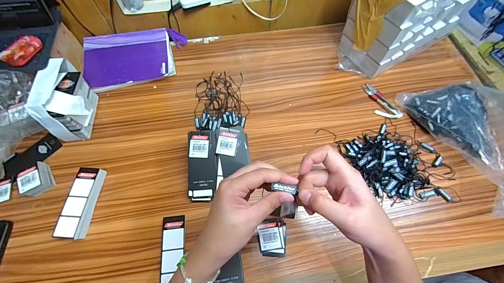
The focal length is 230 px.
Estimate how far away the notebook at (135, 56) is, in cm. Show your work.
Opposite edges: (83, 66), (171, 49)
Actual size ≈ 22.0 cm
Size in pixels = √((171 - 83)² + (66 - 49)²) = 90 px
Distance from the camera = focal length · actual size / size in pixels = 230 · 22.0 / 90 = 56.2 cm
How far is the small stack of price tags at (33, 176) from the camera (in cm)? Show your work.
Opposite edges: (17, 189), (51, 171)
Actual size ≈ 7.1 cm
Size in pixels = √((51 - 17)² + (189 - 171)²) = 38 px
Distance from the camera = focal length · actual size / size in pixels = 230 · 7.1 / 38 = 43.0 cm
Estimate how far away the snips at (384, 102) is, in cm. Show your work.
Opposite edges: (361, 86), (397, 118)
Actual size ≈ 10.8 cm
Size in pixels = √((397 - 361)² + (118 - 86)²) = 48 px
Distance from the camera = focal length · actual size / size in pixels = 230 · 10.8 / 48 = 51.8 cm
